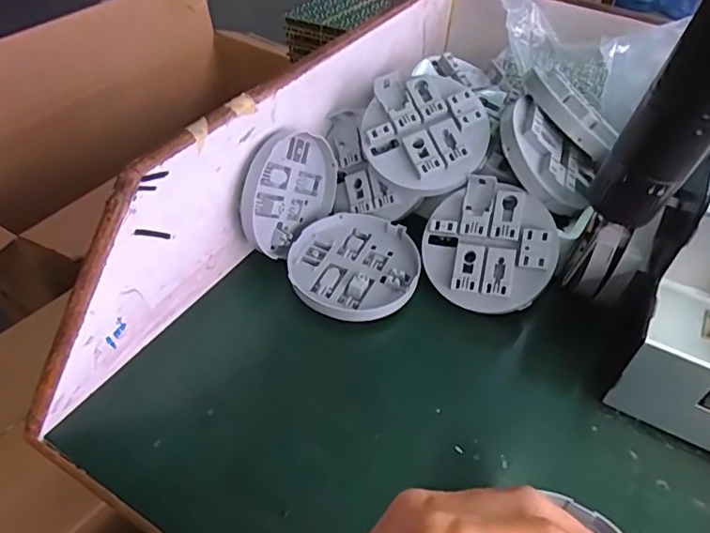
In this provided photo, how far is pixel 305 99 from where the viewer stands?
1.461 ft

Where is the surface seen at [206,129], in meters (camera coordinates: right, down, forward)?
(-0.099, -0.091, 0.361)

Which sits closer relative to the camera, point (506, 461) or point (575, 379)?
point (506, 461)

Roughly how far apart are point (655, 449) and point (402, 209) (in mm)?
258

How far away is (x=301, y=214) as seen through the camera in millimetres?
474

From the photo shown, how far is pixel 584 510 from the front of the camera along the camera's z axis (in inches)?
12.18

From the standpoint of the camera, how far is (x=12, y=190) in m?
1.25

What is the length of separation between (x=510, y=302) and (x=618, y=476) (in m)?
0.14

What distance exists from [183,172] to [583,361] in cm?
31.5

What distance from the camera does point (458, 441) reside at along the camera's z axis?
0.36 meters

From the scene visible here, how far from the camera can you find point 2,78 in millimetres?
1001

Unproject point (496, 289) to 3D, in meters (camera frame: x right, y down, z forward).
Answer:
(0.108, 0.018, 0.414)

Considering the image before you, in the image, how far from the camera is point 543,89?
43.7 centimetres

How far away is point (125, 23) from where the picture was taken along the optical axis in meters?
1.22

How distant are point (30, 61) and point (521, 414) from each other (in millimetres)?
1124

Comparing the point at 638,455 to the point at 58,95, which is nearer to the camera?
the point at 638,455

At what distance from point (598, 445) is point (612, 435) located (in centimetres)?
1.4

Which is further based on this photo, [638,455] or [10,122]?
[10,122]

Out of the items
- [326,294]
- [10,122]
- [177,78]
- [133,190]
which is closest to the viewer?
[133,190]

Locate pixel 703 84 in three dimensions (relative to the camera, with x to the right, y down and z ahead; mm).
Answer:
(138, -72, 214)

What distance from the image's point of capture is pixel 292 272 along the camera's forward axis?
43.2 cm

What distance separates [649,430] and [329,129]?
35.0 centimetres

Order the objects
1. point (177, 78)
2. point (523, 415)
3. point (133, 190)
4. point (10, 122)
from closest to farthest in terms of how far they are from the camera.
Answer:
point (133, 190)
point (523, 415)
point (10, 122)
point (177, 78)
